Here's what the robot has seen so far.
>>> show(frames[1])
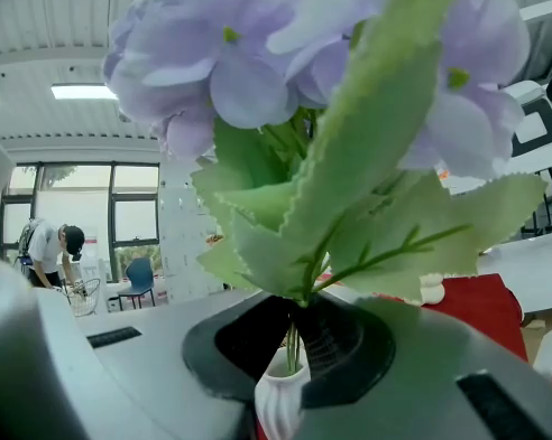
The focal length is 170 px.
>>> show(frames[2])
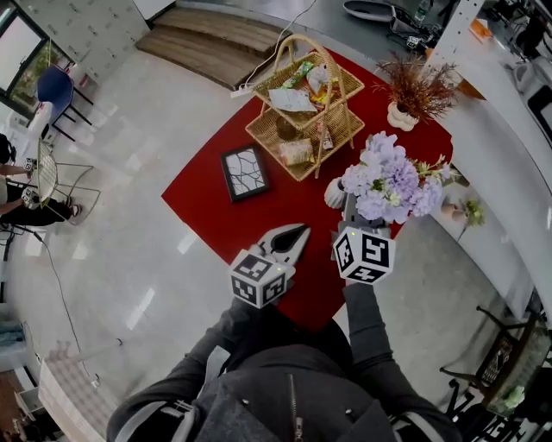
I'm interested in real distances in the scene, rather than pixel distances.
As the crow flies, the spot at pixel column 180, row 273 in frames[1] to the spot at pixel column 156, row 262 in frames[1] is three feet.
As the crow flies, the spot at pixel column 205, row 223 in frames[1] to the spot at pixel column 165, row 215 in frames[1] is two feet.
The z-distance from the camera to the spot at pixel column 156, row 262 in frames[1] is nine feet.
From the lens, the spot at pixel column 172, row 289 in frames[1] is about eight feet away.
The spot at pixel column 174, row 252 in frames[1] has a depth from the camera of eight feet.
